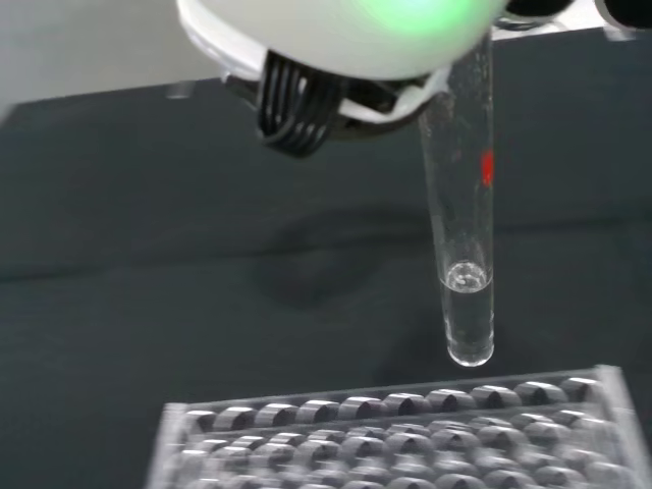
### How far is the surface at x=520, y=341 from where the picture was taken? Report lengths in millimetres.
roughly 448 mm

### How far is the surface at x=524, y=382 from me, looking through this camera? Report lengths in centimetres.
roughly 40.0 cm

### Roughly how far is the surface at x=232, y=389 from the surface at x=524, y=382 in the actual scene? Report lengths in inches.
roughly 7.9 in

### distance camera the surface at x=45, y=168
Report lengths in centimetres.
roughly 69.9 cm

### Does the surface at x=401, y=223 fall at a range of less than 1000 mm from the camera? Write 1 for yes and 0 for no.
1

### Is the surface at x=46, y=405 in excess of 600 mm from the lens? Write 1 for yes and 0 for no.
0

